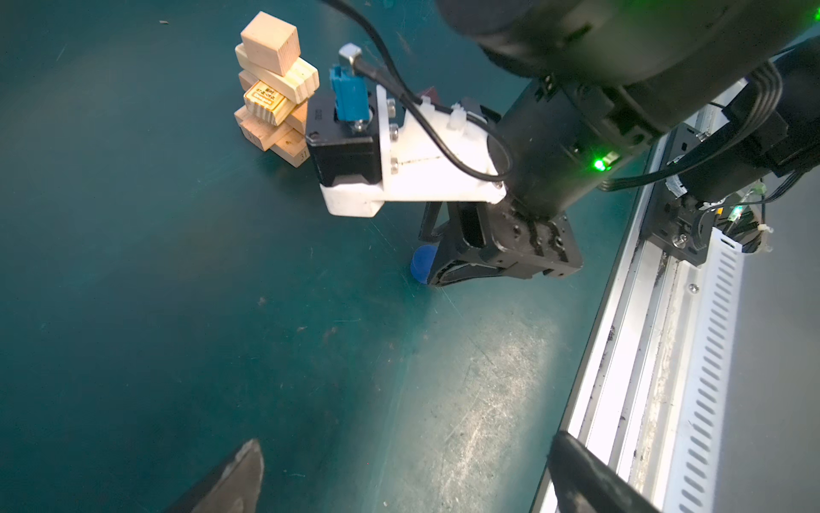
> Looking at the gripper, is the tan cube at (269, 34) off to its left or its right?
left
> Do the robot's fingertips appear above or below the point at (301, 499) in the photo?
above
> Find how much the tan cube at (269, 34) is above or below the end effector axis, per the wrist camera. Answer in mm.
145 millimetres up
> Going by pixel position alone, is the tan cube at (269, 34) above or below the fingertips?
above
